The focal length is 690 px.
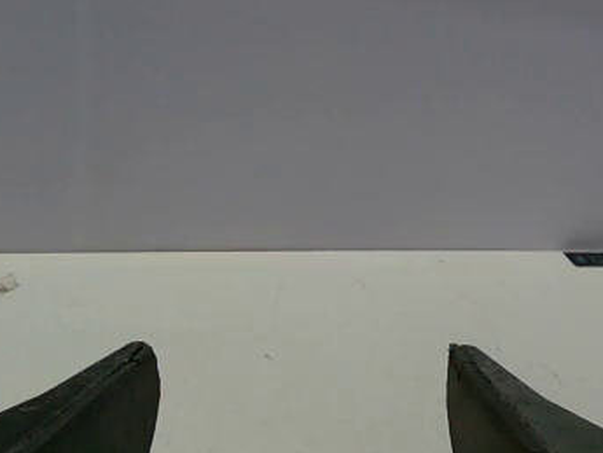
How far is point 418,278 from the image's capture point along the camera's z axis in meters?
0.823

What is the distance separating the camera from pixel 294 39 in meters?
0.665

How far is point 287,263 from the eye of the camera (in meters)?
0.793

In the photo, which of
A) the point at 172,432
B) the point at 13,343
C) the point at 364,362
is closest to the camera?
the point at 172,432

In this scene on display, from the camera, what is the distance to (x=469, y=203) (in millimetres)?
853

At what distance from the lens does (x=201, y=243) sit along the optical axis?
77.3 cm

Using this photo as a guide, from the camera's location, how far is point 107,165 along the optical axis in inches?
26.97

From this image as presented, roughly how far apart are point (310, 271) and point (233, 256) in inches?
3.52

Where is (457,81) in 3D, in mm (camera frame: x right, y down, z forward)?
(167, -154, 745)

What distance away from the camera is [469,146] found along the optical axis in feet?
2.624

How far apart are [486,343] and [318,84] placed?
332mm

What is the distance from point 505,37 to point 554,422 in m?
0.697

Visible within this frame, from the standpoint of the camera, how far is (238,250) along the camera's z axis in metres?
0.793

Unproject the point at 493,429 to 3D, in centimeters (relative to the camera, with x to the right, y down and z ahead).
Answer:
(3.0, 3.1, 10.3)

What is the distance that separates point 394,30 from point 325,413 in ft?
1.234

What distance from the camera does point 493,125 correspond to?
2.601ft

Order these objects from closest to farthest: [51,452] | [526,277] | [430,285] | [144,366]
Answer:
[51,452]
[144,366]
[430,285]
[526,277]

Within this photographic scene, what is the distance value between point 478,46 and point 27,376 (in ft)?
1.785

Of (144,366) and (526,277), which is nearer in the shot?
(144,366)

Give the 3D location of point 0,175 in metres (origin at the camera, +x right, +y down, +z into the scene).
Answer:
(-0.283, -0.047, 0.660)

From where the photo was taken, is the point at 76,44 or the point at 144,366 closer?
the point at 144,366

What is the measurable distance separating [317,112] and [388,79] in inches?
3.21
